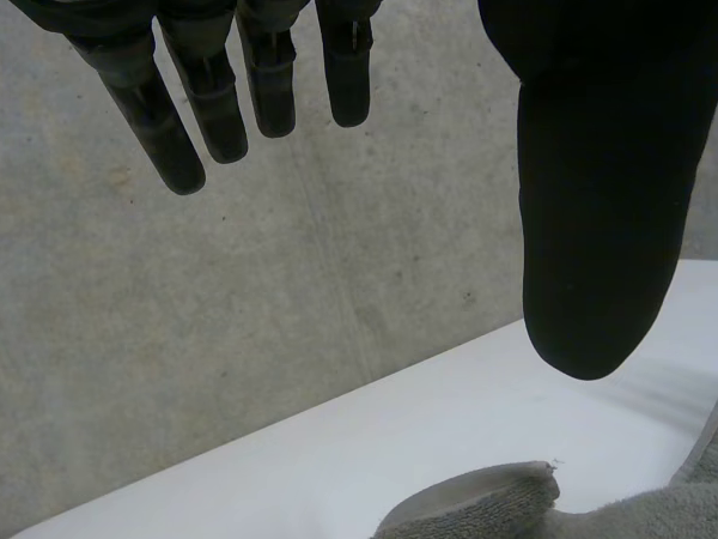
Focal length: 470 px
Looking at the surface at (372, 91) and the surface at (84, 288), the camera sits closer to the surface at (84, 288).
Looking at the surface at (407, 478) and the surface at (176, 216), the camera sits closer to the surface at (407, 478).
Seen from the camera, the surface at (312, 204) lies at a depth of 72 cm.
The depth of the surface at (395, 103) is 75 cm.
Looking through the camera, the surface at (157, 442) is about 67 cm away.
